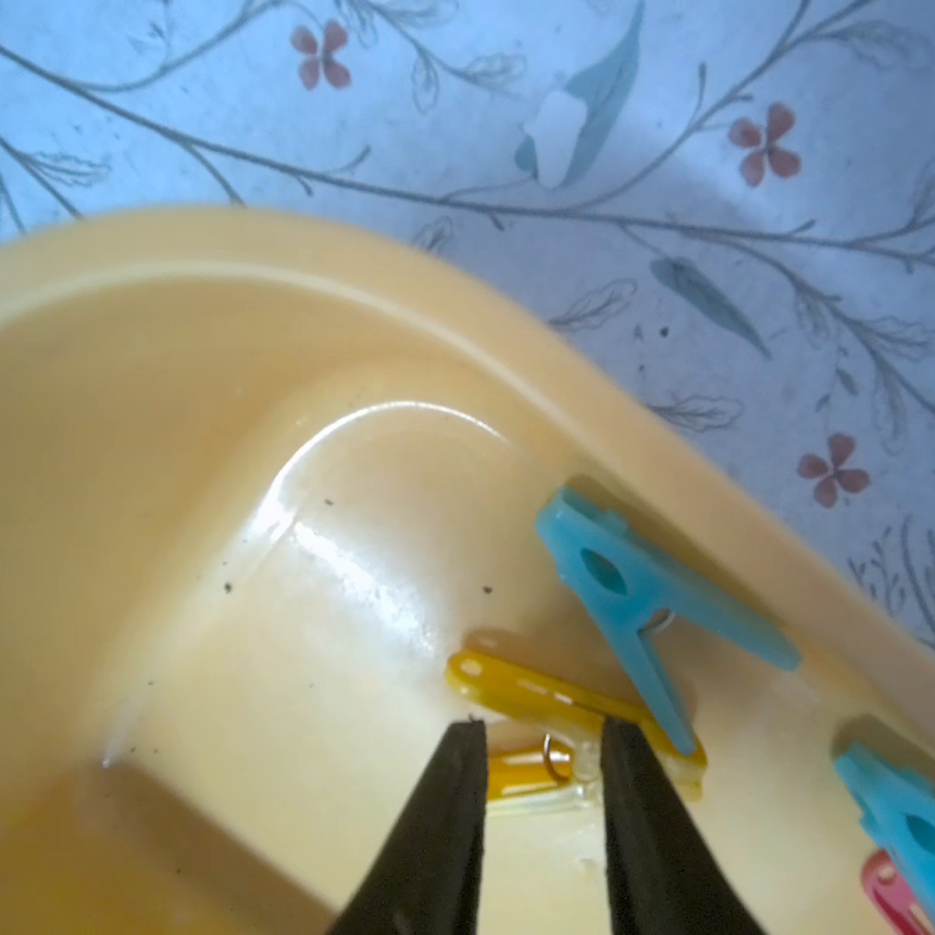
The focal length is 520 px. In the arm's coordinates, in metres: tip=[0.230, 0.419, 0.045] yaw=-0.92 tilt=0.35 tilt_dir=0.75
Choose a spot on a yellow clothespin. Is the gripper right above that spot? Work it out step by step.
Yellow clothespin: pixel (545, 777)
Going straight down, the gripper lands at: (548, 698)
Gap right in the image ≈ 0.000 m
Gap up in the image ≈ -0.018 m
Image right, in the arm's axes = (cos(yaw), sin(yaw)) = (cos(-0.92), sin(-0.92)) = (0.606, -0.796)
Image up, in the arm's axes = (-sin(yaw), cos(yaw)) = (0.796, 0.606)
Move = gap right * image right + gap up * image up = 0.000 * (0.606, -0.796) + (-0.018) * (0.796, 0.606) = (-0.014, -0.011) m
New position = tip + move = (0.230, 0.419) + (-0.014, -0.011) = (0.216, 0.408) m
Length of the move = sqrt((-0.014)^2 + (-0.011)^2) = 0.018 m
Lined up (within 0.02 m)? 0.018 < 0.02, so yes
